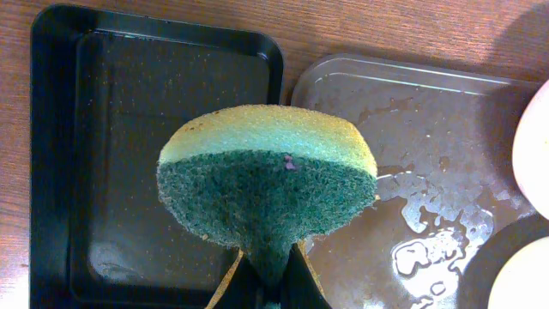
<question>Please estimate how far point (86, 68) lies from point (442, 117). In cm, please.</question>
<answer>34.1 cm</answer>
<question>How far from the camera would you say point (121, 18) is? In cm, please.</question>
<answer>22.0 cm</answer>
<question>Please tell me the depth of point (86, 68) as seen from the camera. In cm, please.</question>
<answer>24.5 cm</answer>
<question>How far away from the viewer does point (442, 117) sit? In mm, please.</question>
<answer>280 mm</answer>
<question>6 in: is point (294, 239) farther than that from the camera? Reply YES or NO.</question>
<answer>NO</answer>
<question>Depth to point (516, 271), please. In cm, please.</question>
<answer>31.0 cm</answer>
